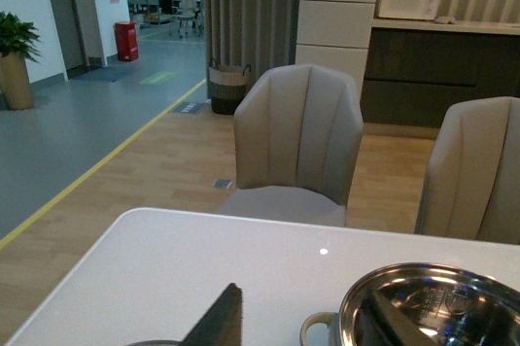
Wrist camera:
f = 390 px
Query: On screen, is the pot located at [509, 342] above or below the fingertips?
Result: The pot located at [509, 342] appears below the fingertips in the camera image.
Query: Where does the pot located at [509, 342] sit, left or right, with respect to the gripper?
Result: I'd say right.
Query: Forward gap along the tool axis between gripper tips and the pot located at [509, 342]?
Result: About 8.5 inches.
